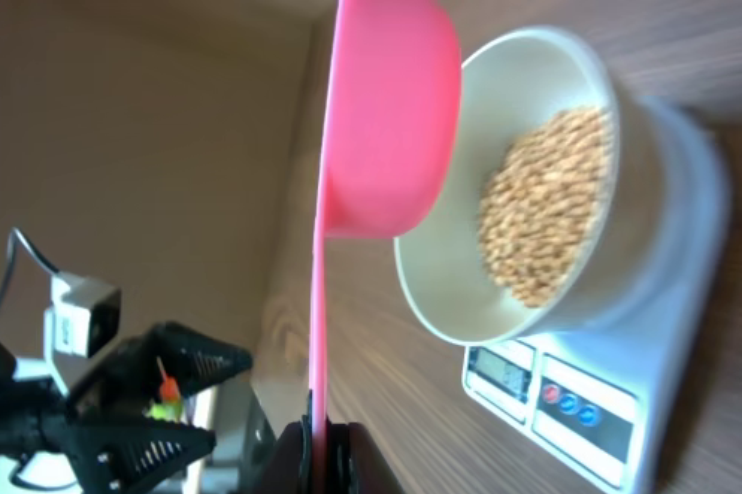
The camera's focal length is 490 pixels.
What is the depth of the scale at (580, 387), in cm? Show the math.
Actual size ≈ 18.0 cm
Opposite edges: (541, 445), (726, 183)
Size in pixels = √((726 − 541)² + (445 − 183)²) = 321 px
Distance from the camera = focal length × actual size ÷ size in pixels = 490 × 18.0 ÷ 321 = 27.5 cm
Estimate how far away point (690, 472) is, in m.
0.238
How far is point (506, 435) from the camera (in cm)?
35.6
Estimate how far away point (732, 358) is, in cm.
22.7
